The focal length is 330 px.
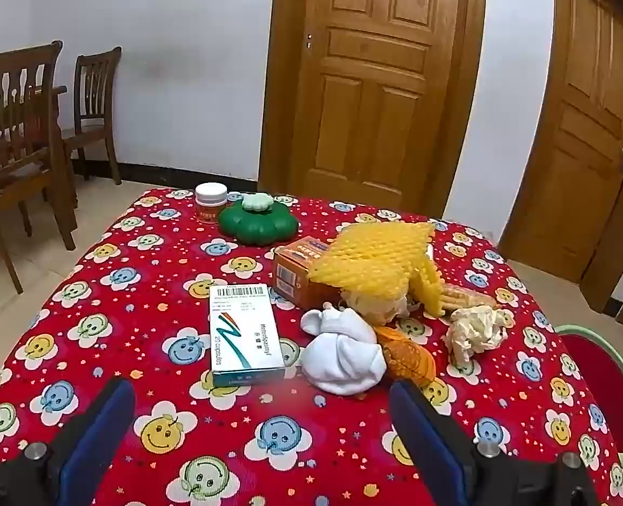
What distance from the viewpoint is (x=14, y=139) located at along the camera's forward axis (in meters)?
0.761

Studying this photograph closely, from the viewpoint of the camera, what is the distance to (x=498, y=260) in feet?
1.490

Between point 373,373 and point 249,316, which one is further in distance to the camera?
point 249,316

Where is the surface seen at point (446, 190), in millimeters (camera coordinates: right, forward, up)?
(669, 1529, 316)

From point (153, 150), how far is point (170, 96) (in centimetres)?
37.3

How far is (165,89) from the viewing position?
5.203ft

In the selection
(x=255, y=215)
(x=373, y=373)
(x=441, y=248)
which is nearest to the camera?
(x=373, y=373)

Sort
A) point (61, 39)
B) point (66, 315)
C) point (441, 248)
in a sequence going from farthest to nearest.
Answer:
point (61, 39) > point (441, 248) > point (66, 315)

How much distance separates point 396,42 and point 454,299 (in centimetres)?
162.0

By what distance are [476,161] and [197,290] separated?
152.3cm

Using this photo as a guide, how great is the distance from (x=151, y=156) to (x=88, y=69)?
77.2 centimetres

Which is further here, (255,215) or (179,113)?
(179,113)

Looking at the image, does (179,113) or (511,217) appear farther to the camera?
(179,113)

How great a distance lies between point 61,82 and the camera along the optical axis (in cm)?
162.5

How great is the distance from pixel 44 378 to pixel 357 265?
25.1cm

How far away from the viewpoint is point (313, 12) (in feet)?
4.687

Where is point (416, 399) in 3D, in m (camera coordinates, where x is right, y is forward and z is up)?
(0.034, 0.093, -0.044)

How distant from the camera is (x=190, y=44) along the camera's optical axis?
1.432 metres

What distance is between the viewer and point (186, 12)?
1337mm

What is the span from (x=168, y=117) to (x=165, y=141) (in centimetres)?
15.2

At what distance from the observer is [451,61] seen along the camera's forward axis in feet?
4.519

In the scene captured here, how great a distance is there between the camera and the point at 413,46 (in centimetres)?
140.4

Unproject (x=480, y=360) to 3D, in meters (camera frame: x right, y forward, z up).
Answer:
(0.159, 0.267, -0.093)
